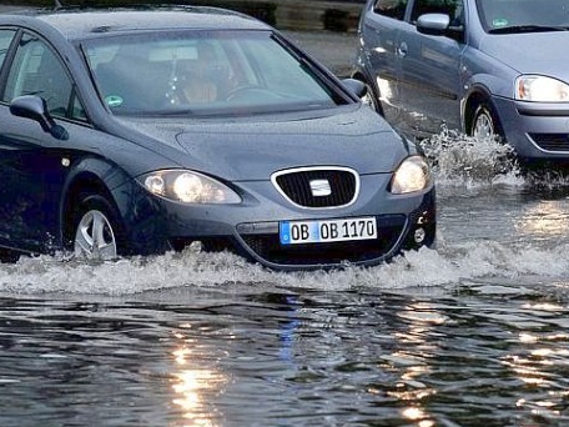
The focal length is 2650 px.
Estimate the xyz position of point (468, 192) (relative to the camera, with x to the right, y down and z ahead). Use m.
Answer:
(1.13, -0.13, 16.36)

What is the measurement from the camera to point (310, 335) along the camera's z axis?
35.6ft

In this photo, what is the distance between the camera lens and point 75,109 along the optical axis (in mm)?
12902

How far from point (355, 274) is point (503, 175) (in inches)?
190

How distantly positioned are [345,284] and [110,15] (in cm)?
249

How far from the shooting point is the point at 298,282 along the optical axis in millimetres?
12066

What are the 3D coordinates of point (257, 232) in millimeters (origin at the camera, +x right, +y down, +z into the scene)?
(-122, 88, 12018)

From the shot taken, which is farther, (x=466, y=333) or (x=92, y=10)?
(x=92, y=10)

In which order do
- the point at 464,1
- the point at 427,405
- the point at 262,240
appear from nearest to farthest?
the point at 427,405, the point at 262,240, the point at 464,1

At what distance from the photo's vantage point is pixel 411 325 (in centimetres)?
1114

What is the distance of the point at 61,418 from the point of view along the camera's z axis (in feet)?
29.7

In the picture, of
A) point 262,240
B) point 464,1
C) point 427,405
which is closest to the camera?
point 427,405

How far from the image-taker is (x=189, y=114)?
1281 cm

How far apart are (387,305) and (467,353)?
125cm

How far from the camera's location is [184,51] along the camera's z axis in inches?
524

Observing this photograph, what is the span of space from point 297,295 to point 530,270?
4.87 feet

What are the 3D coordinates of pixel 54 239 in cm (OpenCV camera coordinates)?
(-111, 12, 1276)

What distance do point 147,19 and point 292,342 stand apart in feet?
11.3

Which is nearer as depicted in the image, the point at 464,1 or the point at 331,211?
the point at 331,211

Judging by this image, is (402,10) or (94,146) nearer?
(94,146)

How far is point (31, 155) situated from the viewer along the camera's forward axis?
12899mm

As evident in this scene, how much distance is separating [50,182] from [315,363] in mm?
2941

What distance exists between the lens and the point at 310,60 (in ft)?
45.1
